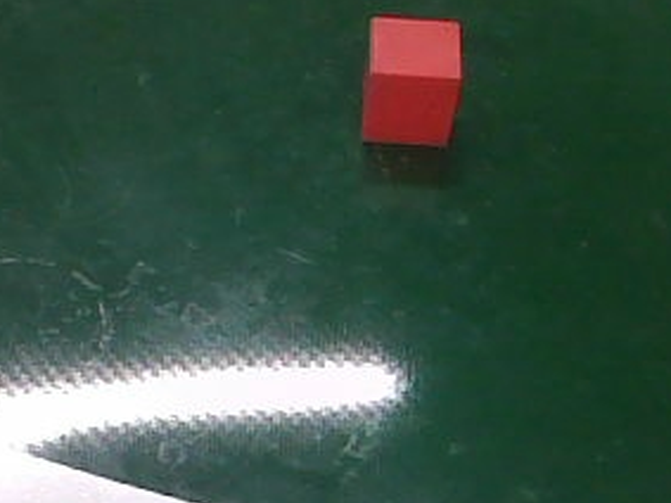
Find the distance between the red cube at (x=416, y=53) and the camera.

Roughly 452 mm from the viewpoint.

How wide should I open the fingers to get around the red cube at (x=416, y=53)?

I'd say 36 mm.

